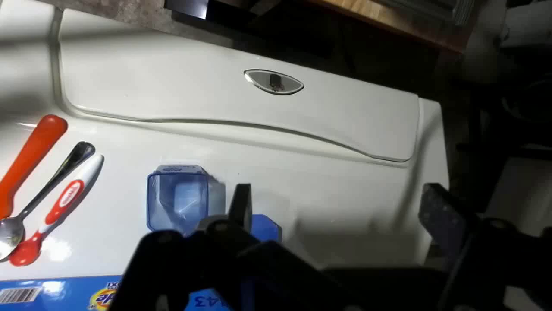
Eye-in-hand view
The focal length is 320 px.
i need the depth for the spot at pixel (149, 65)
42.2 cm
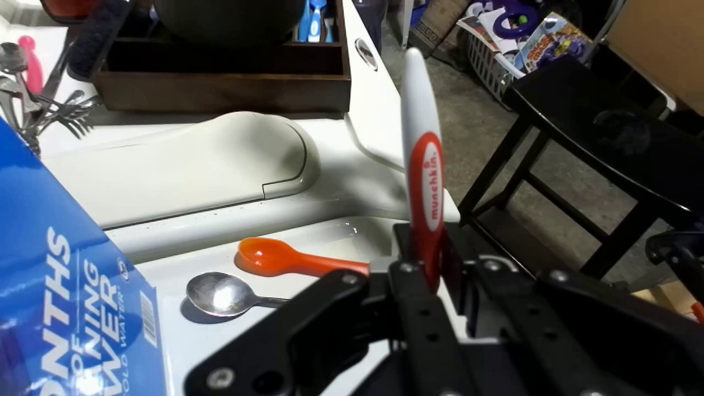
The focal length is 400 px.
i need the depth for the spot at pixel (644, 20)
142.8 cm
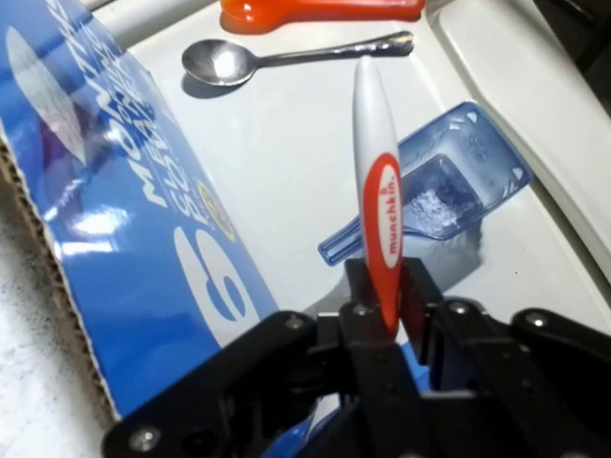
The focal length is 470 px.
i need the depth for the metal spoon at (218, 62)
37.0 cm
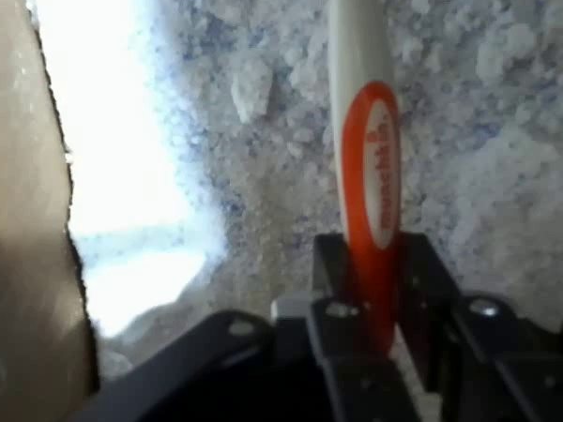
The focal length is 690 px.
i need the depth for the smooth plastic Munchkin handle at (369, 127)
14.8 cm
